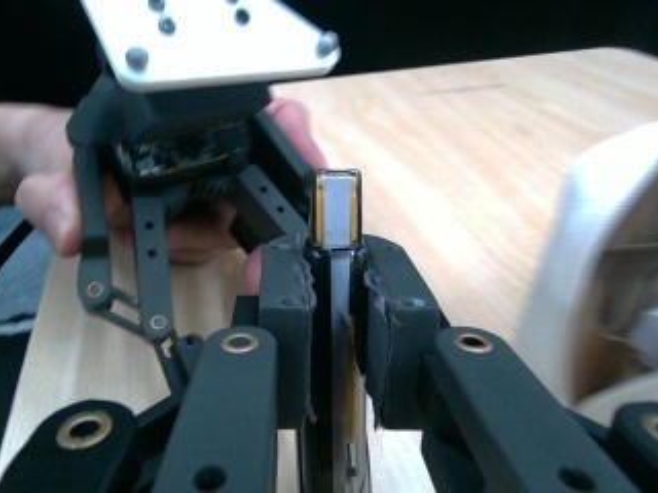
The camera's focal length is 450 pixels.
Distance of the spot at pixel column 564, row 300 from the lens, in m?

It's roughly 0.142 m from the lens.

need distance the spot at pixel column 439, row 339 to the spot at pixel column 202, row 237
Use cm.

Approximately 15.1 cm.

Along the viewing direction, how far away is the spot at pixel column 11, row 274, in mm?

Maybe 1260 mm.

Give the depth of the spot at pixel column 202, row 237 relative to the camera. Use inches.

8.0 in or so.

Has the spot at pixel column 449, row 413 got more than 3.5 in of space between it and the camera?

No

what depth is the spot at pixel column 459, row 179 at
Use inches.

Approximately 12.3 in.

